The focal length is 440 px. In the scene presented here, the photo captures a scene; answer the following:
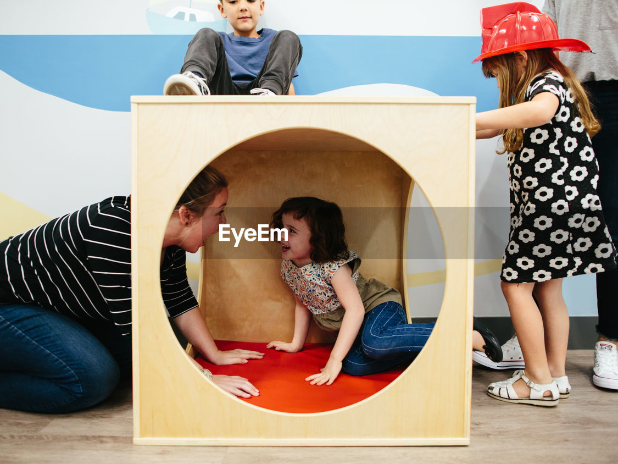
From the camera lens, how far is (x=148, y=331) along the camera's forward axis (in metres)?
0.79

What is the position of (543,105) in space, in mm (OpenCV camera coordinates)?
(475, -255, 896)

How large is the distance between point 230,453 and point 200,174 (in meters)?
0.56

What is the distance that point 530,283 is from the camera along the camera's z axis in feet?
3.41

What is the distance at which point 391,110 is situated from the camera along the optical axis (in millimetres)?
787

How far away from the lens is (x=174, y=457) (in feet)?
2.55

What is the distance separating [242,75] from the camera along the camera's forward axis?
1315 mm

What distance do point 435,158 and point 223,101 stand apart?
0.39m

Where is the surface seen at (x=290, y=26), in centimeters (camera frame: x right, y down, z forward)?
(-6, -65, 139)

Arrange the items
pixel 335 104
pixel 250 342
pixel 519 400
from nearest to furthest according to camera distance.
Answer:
1. pixel 335 104
2. pixel 519 400
3. pixel 250 342

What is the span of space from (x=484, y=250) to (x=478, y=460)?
2.69ft

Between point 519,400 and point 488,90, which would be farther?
point 488,90

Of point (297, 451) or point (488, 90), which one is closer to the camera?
point (297, 451)

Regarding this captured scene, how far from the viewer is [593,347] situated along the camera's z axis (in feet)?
4.76

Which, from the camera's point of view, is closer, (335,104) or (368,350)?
(335,104)

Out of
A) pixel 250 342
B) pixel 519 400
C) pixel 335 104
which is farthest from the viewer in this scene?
pixel 250 342

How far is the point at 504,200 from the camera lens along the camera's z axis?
56.9 inches

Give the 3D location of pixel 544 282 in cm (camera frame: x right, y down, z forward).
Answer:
(57, 12, 108)

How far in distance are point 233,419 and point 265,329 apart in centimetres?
51

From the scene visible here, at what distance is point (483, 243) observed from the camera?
1463 mm

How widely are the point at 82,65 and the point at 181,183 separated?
2.83 ft

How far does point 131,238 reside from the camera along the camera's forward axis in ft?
2.58

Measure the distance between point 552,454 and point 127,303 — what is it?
33.5 inches
